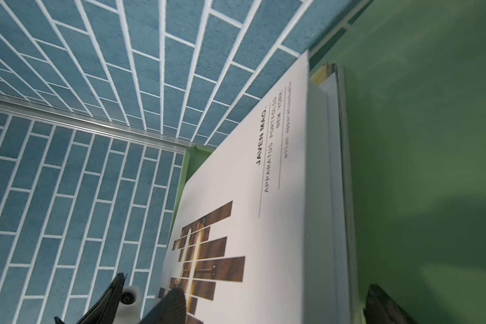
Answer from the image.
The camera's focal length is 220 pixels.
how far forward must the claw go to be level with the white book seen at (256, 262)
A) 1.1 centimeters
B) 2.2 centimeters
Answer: B
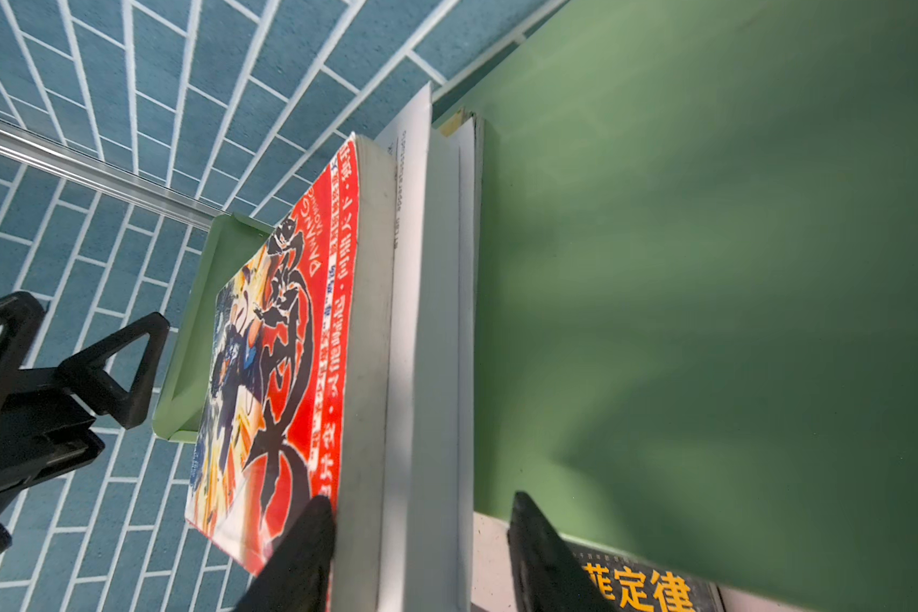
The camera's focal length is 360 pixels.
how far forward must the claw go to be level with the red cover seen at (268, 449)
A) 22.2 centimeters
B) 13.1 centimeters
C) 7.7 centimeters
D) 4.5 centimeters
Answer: D
